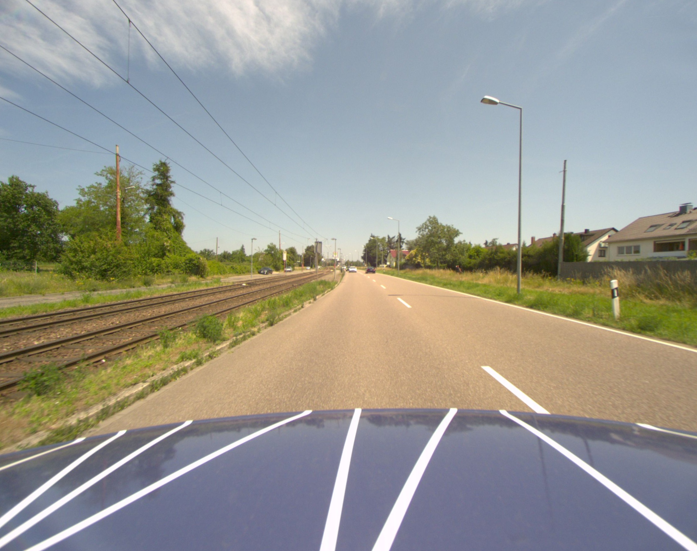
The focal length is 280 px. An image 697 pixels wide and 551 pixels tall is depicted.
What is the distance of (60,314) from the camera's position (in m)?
10.3

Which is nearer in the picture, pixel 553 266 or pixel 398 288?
pixel 398 288

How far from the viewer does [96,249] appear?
21.1m

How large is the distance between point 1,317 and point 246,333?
854cm

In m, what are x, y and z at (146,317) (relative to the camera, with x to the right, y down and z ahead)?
(-6.76, 1.42, 9.80)

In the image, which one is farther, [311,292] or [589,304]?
[311,292]

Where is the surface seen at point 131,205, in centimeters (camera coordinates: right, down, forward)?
(-2750, -897, 3675)

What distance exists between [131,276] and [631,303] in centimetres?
3059

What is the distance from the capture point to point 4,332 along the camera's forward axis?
787cm

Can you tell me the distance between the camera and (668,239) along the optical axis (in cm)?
3872

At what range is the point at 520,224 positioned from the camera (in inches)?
457

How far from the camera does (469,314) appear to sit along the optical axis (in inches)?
361

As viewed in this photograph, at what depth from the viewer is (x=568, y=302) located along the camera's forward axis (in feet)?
34.7

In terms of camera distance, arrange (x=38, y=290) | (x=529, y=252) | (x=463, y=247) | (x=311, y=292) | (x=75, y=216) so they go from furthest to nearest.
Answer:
(x=463, y=247), (x=75, y=216), (x=529, y=252), (x=38, y=290), (x=311, y=292)

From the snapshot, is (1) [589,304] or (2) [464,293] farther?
(2) [464,293]

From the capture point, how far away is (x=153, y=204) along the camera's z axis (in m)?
41.5

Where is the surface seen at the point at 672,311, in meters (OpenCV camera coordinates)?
(9.56, 1.06, 7.97)

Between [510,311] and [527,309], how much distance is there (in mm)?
713

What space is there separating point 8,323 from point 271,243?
2579 inches

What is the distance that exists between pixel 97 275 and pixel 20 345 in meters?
18.6

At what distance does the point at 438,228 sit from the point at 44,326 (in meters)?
53.4

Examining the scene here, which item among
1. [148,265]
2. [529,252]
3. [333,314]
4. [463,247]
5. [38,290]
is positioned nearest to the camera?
[333,314]

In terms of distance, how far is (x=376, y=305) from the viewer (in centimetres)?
1162
